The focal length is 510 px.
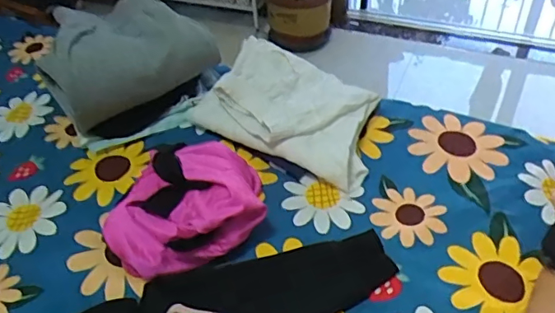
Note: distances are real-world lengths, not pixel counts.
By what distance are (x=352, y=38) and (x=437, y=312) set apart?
2.05 metres

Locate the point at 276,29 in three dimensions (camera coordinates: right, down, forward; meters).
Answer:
(-0.005, -0.559, 2.247)

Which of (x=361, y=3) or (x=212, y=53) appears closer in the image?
(x=212, y=53)

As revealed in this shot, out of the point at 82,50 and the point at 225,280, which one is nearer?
the point at 225,280

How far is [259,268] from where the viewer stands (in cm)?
68.1

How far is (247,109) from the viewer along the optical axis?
0.86 m

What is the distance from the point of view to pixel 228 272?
2.229ft

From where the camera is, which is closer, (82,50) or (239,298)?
(239,298)

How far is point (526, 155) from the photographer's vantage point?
2.774ft

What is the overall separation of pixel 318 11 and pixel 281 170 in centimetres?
147.5

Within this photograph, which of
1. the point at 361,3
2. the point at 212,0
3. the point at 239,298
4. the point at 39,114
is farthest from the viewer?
the point at 361,3

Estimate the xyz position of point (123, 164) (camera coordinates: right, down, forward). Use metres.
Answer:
(-0.261, 0.013, 0.867)

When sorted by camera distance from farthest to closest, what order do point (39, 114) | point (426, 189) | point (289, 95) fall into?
point (39, 114) > point (289, 95) > point (426, 189)

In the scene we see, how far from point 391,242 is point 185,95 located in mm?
470

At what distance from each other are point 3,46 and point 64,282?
0.80 m

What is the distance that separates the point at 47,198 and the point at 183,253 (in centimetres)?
29.4

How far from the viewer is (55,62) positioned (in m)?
0.84

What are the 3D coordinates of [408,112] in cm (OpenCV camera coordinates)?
(24.0, -8.1, 93.6)

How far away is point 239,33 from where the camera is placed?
2510mm

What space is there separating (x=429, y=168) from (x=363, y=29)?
5.970ft

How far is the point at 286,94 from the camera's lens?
88.3 centimetres

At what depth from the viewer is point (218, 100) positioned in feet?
2.94

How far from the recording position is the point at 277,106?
0.85m
